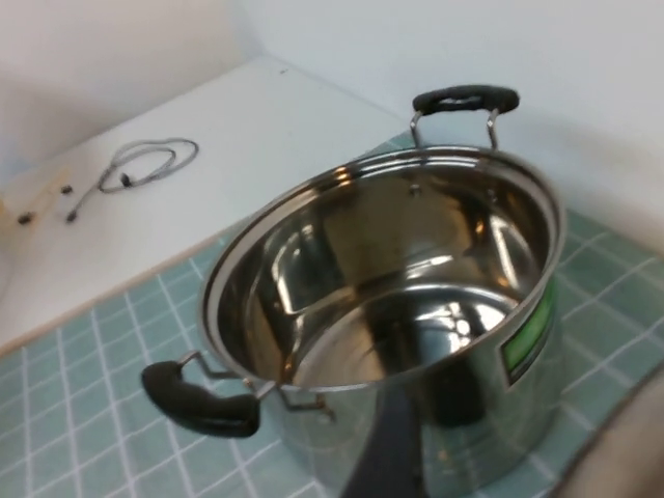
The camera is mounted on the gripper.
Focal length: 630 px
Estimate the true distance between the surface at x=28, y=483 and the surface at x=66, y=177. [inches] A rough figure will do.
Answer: About 26 inches, straight-line.
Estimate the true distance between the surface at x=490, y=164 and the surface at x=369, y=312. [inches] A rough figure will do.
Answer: About 6 inches, straight-line.
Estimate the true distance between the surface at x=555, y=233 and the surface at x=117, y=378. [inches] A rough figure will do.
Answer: About 16 inches, straight-line.
